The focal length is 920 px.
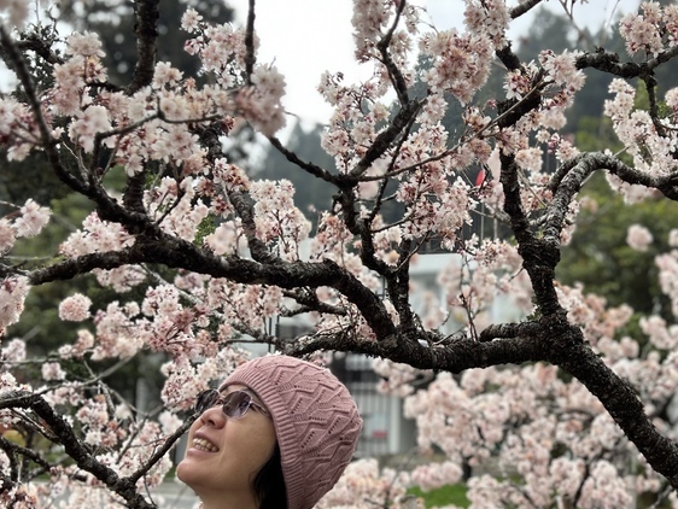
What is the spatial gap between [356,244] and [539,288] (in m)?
1.65

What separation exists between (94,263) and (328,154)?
1014 millimetres

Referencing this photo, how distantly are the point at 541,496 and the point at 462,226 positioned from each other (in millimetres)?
3592

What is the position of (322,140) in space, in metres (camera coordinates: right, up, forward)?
(-0.04, 0.29, 2.39)

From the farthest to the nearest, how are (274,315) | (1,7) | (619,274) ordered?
(619,274) → (274,315) → (1,7)

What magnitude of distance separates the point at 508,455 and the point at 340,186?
15.4 feet

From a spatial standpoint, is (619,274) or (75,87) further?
(619,274)

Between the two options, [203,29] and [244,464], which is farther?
[203,29]

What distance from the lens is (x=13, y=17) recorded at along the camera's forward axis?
127 centimetres

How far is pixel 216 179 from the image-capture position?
2241 millimetres

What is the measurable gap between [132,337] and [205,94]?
175 cm

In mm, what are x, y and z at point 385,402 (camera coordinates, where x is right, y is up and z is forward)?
(1085, -3453, 21400)

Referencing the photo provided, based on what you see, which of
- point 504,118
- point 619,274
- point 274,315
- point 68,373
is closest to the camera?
point 504,118

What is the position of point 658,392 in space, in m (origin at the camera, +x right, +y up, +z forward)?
(2.31, -1.00, 6.47)

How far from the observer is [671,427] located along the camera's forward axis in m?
10.5

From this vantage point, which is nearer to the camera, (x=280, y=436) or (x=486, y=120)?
(x=280, y=436)

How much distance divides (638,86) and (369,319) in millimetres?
1166

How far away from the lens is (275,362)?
1647 millimetres

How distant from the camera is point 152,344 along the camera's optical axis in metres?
2.89

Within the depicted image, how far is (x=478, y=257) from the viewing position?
2.67m

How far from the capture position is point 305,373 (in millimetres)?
1652

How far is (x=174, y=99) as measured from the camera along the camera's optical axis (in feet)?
4.68

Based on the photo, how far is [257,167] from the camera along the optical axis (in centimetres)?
1194
